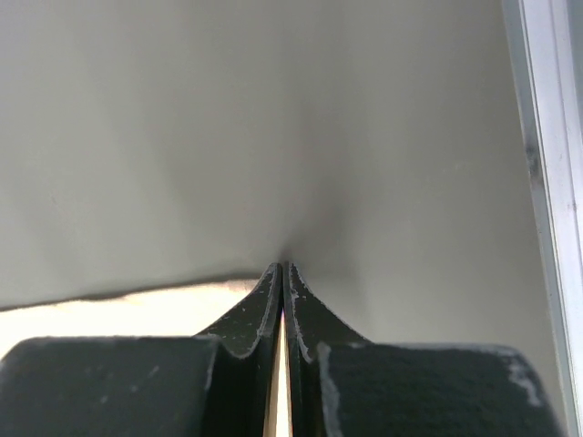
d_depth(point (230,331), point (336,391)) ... 4.8 cm
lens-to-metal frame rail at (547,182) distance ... 13.3 cm
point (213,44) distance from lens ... 13.3 cm
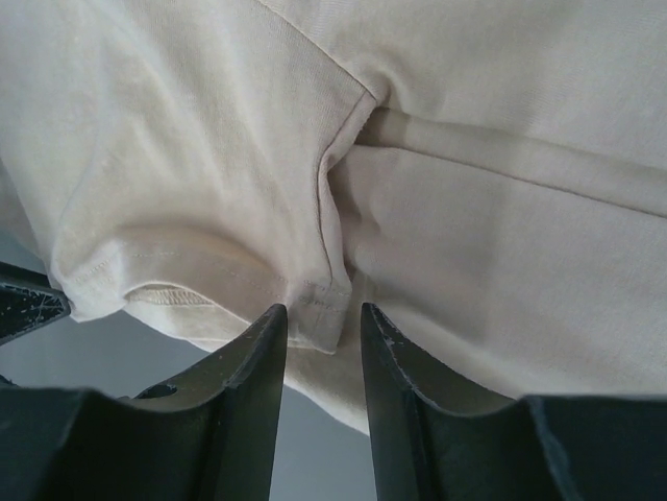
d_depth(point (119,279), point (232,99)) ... 3.3 cm
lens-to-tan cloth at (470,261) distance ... 13.4 cm
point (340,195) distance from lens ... 14.4 cm
